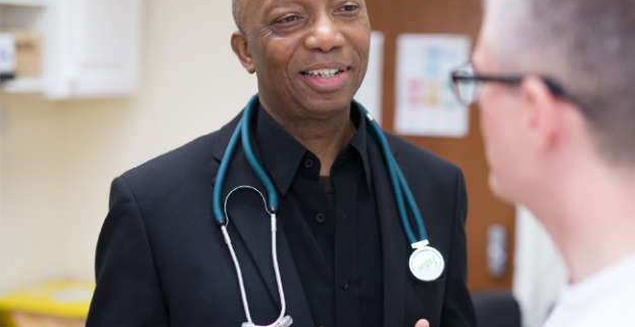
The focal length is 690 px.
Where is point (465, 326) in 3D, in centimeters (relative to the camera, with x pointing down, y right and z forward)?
(35, 31, 146)

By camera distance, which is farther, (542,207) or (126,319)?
(126,319)

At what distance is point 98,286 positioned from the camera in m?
1.31

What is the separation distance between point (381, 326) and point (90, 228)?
2.27m

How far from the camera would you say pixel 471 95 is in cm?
83

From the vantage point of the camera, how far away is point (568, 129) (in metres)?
0.72

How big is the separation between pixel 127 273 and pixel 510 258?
2.36 meters

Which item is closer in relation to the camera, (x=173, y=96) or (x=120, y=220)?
(x=120, y=220)

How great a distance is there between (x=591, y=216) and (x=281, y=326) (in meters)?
0.65

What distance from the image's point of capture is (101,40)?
285 cm

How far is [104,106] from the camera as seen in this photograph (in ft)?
10.5

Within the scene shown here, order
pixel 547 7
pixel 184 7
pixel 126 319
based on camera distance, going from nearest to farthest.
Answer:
1. pixel 547 7
2. pixel 126 319
3. pixel 184 7

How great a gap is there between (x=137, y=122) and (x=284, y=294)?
2077 millimetres

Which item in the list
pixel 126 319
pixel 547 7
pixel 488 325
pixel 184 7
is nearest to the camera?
pixel 547 7

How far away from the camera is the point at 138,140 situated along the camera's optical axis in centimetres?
314

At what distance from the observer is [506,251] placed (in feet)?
10.7

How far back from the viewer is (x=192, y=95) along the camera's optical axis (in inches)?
119

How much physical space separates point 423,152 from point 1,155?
2.09m

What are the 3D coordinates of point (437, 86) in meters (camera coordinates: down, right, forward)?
(-0.36, 0.57, 3.24)

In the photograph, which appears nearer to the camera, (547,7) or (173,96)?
(547,7)

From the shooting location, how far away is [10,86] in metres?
2.51

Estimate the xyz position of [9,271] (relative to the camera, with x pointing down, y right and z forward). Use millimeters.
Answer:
(465, -1329, 3008)

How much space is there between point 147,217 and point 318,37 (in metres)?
0.47
